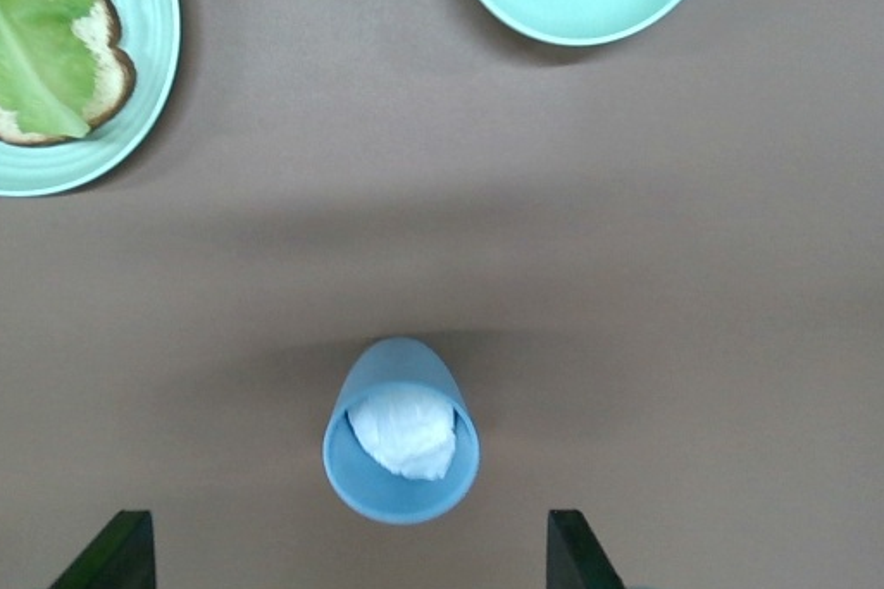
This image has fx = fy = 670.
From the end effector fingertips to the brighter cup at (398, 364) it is 20.7cm.
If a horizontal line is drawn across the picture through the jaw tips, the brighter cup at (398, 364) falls above it.
